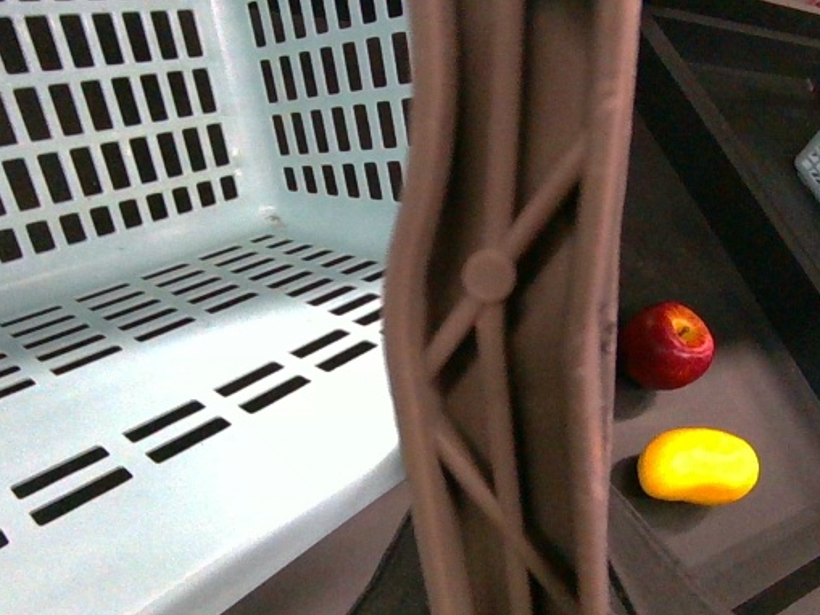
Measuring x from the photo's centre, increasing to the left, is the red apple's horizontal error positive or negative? negative
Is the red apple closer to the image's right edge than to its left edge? yes
